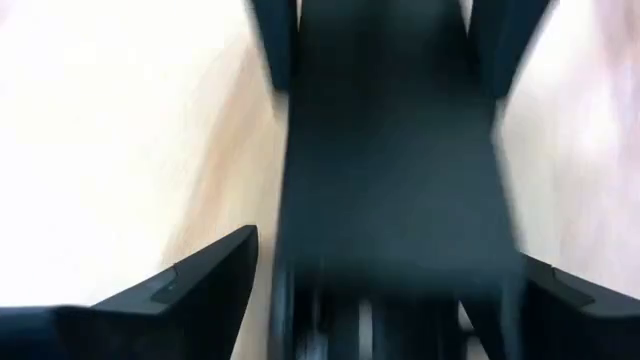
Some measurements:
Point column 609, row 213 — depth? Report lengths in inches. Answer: 5.4 inches
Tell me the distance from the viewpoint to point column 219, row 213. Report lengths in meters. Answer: 0.129 meters
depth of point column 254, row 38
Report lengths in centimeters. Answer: 17.7 centimeters
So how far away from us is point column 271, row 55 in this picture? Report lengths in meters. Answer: 0.076 meters
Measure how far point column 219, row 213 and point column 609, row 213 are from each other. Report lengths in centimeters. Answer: 16.5 centimeters
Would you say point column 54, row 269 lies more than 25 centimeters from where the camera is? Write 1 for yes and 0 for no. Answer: 0
